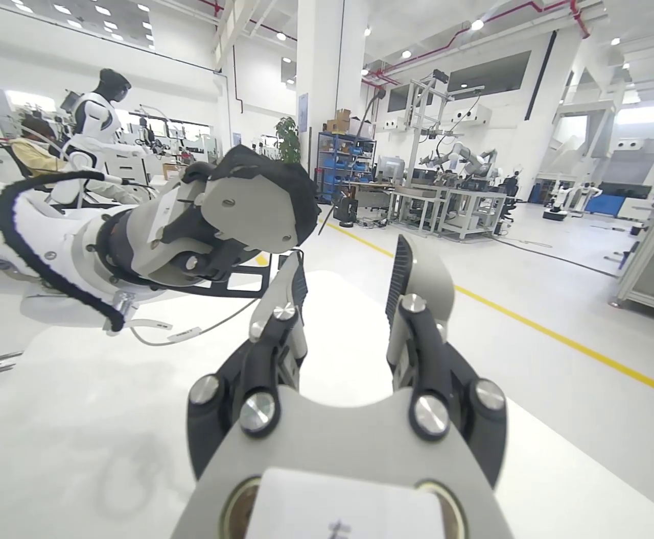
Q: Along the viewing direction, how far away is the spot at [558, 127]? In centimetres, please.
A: Roughly 519.9cm.
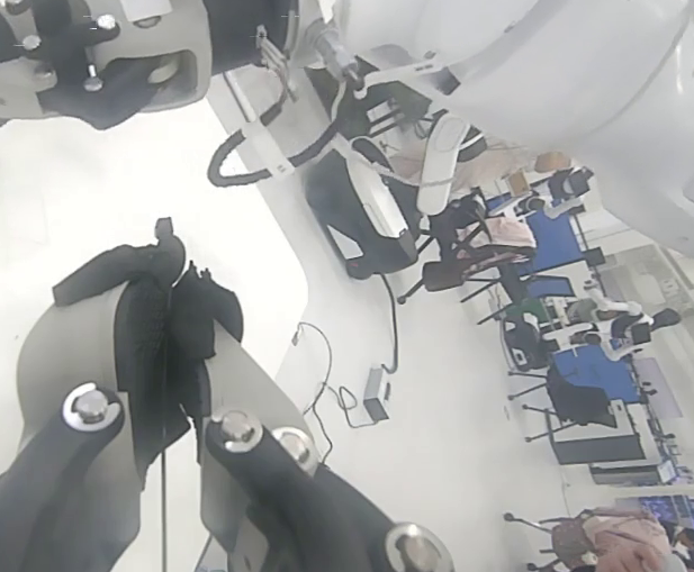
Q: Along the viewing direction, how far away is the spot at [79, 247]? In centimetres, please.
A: Roughly 35.8cm.
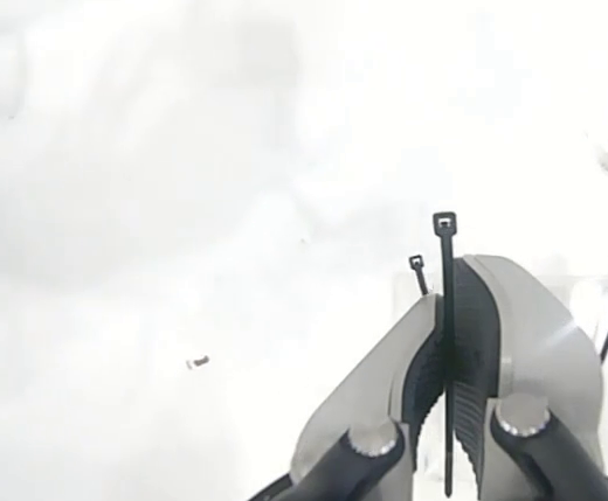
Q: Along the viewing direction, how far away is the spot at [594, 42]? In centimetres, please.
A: Roughly 19.8cm.
